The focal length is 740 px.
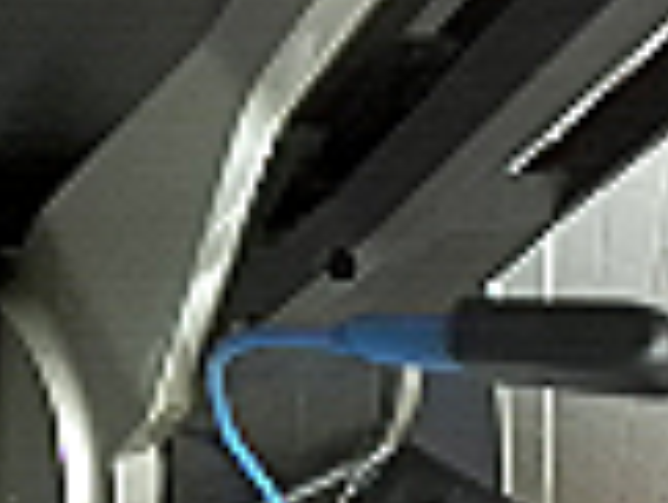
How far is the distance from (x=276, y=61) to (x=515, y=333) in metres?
0.10

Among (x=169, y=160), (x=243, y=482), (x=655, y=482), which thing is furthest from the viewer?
(x=655, y=482)

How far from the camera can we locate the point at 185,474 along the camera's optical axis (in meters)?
0.23

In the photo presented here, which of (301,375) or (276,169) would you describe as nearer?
(276,169)

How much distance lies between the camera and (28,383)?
0.695 ft

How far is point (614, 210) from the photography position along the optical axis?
113.0cm

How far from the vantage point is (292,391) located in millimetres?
263

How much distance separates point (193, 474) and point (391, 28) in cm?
14.7

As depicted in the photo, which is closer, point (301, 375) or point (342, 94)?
point (342, 94)

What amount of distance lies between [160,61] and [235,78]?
16.7 centimetres

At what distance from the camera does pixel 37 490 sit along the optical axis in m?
0.22

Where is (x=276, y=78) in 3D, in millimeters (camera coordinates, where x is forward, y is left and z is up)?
(187, 15, 43)

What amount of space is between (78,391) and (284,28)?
0.12 metres

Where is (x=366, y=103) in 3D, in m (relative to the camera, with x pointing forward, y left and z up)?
(0.215, -0.008, 0.041)

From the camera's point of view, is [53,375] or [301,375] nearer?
[53,375]

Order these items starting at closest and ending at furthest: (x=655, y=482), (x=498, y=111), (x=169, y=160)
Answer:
(x=498, y=111) < (x=169, y=160) < (x=655, y=482)

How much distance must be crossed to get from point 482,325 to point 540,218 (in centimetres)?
15.7

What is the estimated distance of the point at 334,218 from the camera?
0.626ft

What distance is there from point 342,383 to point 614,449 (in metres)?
1.53

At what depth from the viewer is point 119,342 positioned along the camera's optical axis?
204 millimetres

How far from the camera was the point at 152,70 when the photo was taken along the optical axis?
34.0 cm

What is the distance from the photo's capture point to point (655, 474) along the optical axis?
1.62 metres

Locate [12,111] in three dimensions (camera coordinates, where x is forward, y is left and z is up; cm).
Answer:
(28.5, 12.8, 5.7)
